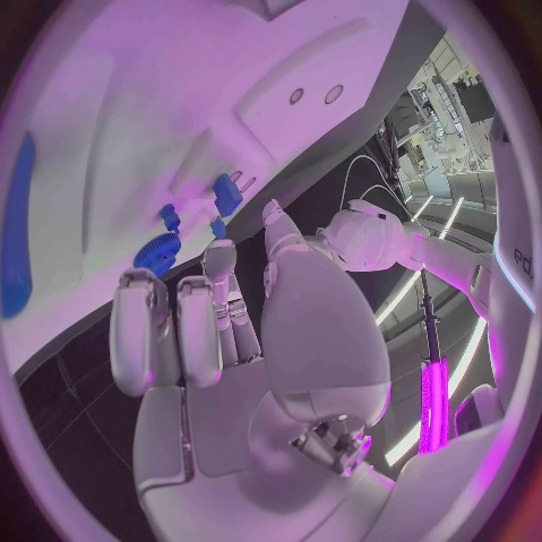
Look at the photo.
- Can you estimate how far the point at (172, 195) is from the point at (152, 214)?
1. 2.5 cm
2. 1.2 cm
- 1
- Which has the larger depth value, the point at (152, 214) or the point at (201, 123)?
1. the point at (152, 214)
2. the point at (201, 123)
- 1
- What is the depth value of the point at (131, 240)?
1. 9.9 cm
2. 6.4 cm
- 1
